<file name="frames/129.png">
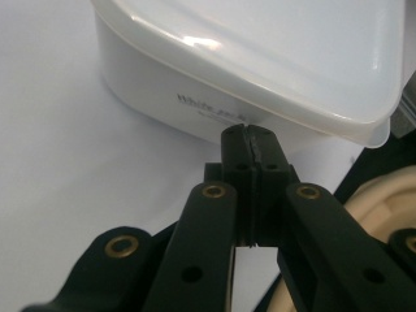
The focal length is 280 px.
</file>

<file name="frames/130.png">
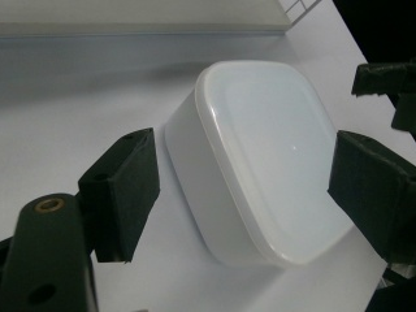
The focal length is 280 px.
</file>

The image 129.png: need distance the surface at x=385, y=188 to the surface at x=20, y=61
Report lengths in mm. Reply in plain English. 273 mm or so.
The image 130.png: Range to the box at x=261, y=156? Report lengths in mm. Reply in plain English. I'd say 156 mm.
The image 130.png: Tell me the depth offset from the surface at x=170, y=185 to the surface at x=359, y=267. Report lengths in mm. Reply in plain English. Around 82 mm deeper.
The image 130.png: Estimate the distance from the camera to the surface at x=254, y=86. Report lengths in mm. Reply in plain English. The surface at x=254, y=86 sits about 173 mm away.
